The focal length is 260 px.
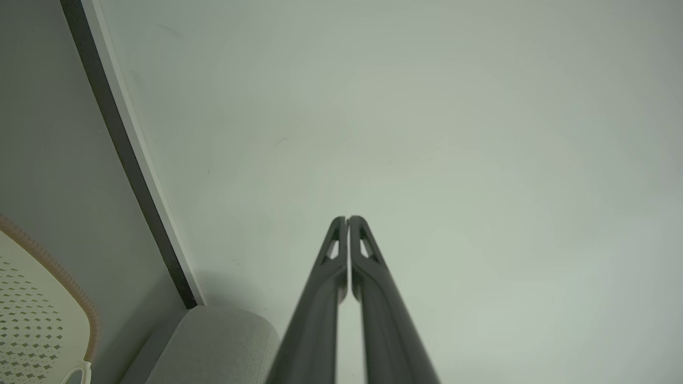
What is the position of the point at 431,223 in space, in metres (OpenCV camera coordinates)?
(0.232, 0.054, 0.672)

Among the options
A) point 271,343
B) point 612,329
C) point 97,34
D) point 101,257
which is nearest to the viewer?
point 97,34

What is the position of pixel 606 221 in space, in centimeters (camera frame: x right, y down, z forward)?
(68.8, 4.9, 64.5)

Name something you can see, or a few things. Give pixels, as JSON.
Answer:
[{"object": "basket", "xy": [32, 326]}]

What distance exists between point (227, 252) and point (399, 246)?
477 millimetres

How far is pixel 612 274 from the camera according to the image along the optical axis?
728 millimetres

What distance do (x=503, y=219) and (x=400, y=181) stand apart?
0.975ft

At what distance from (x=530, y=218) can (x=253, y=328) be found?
0.761 m

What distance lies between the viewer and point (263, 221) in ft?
2.199

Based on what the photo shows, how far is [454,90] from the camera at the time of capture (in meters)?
0.515

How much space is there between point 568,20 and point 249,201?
2.456ft

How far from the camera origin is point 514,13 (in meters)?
0.448

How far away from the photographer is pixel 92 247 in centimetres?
51.3

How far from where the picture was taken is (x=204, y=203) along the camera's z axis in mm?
646

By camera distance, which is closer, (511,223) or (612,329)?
(511,223)

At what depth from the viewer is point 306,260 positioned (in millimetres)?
733

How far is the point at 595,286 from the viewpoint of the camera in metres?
0.752

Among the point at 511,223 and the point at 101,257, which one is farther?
the point at 511,223
